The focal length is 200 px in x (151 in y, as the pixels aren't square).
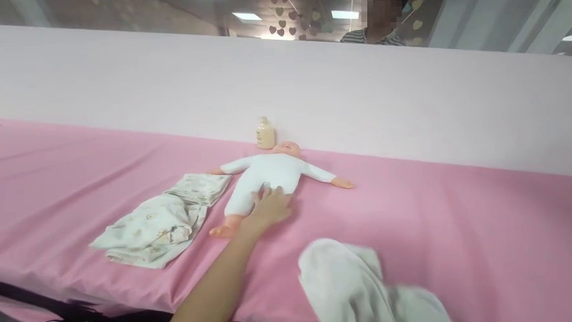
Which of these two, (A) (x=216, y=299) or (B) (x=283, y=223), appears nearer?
(A) (x=216, y=299)

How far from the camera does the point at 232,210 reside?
450 mm

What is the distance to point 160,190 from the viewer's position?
60.1 centimetres

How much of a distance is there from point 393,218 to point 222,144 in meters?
0.82

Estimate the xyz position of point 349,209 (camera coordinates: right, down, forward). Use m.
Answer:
(0.169, 0.168, 0.502)

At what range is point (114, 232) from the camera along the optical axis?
367mm

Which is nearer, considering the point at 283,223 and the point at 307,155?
the point at 283,223

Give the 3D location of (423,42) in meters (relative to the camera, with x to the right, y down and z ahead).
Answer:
(1.175, -1.310, 1.796)

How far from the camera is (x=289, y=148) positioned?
706 mm

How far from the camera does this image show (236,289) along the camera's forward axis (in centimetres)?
27.0

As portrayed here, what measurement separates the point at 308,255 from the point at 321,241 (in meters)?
0.05

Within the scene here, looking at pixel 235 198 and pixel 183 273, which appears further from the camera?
pixel 235 198

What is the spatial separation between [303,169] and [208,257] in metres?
0.39

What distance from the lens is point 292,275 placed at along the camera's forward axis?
300mm

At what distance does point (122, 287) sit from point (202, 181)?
13.52 inches

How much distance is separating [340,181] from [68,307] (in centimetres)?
87.2

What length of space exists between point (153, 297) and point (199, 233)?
0.451 feet

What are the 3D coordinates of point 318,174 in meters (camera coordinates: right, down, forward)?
(0.105, 0.056, 0.634)

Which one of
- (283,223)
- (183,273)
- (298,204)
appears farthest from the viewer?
(298,204)

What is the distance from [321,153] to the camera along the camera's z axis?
91.5 centimetres

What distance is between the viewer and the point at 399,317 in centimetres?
21.4

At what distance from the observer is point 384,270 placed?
1.016ft

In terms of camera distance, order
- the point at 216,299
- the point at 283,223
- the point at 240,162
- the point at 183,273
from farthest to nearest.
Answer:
the point at 240,162
the point at 283,223
the point at 183,273
the point at 216,299
